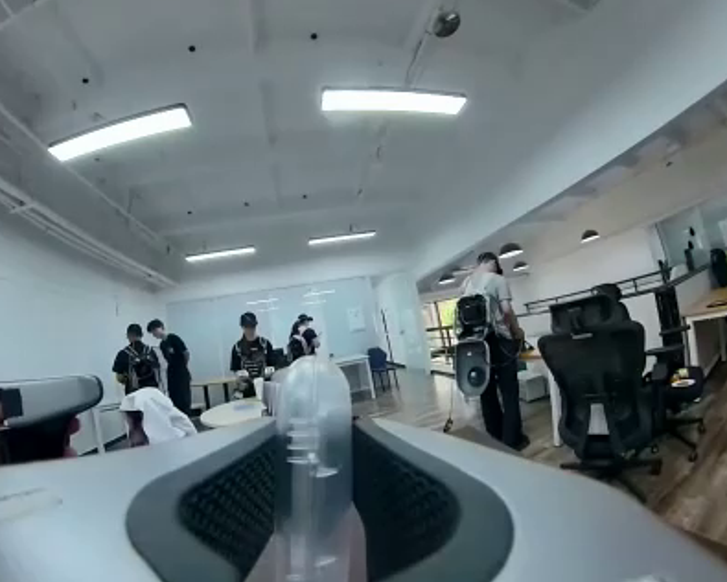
### How far away from the viewer does the surface at (92, 153) sit (metres)? Number only.
2.26

### From where this photo was taken, how far away is the surface at (299, 48) (metres)? Number only.
2.02

### What's the z-distance of the surface at (230, 63) from the camera (metres)? Number only.
1.96

### which is nearer, the surface at (323, 122) or the surface at (363, 72)
surface at (363, 72)

### How far does the surface at (92, 153) sit from the surface at (230, 63) (metres)? Number only.
2.17

### How far from the camera would you say the surface at (313, 148) is (metres)? Number only.
3.60

### Would the surface at (282, 151) be more than 7 m from the camera in this shot?
no

